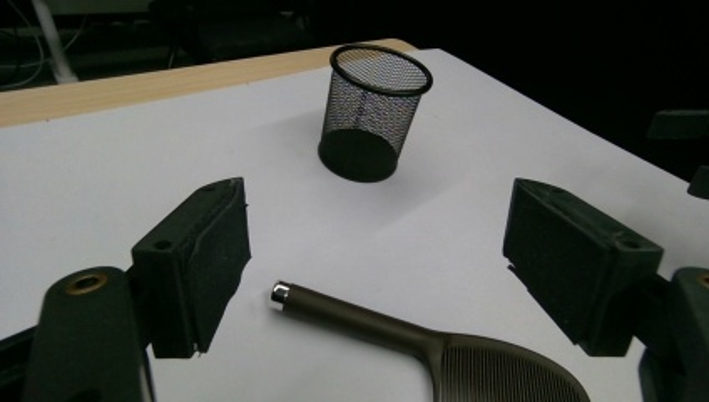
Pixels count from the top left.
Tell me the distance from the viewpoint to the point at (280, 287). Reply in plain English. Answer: The estimated depth of the point at (280, 287) from the camera is 0.229 metres.
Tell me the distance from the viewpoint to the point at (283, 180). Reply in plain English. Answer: The estimated depth of the point at (283, 180) from the camera is 0.332 metres.
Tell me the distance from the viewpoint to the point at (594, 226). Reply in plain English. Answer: The estimated depth of the point at (594, 226) from the camera is 0.078 metres.
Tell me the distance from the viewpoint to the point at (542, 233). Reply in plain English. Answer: The estimated depth of the point at (542, 233) from the camera is 0.090 metres.
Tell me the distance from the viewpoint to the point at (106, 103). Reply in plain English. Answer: The estimated depth of the point at (106, 103) from the camera is 0.386 metres.
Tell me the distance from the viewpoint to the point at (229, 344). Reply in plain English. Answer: The estimated depth of the point at (229, 344) from the camera is 0.218 metres.
